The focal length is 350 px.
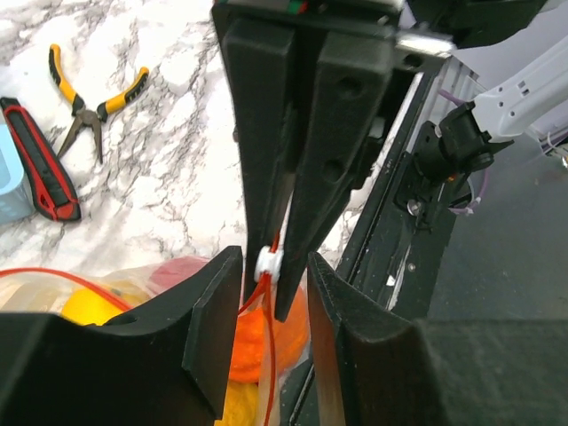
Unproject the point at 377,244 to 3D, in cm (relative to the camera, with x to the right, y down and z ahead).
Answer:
(13.4, 4.0, 51.0)

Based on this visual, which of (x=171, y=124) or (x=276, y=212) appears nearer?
(x=276, y=212)

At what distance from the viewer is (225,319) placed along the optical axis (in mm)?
106

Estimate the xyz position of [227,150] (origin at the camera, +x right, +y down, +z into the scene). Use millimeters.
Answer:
(-80, -91, 472)

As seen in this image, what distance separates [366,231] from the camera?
1.679ft

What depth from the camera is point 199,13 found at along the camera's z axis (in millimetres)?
533

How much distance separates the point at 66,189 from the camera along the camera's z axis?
36.7 centimetres

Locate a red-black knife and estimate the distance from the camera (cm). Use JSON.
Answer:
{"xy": [35, 169], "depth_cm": 36.5}

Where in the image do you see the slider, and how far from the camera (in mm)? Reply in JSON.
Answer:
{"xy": [266, 262], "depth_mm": 146}

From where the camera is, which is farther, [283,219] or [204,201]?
[204,201]

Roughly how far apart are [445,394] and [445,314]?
0.544 meters

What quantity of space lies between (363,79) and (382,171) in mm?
479

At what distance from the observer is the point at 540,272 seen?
1.995 ft

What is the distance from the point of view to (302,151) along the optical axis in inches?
5.64

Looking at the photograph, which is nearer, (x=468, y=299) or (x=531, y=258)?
(x=468, y=299)

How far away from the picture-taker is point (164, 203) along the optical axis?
41.8 centimetres

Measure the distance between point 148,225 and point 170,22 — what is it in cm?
31.7

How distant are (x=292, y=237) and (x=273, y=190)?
21 mm

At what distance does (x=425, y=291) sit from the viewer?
510 millimetres
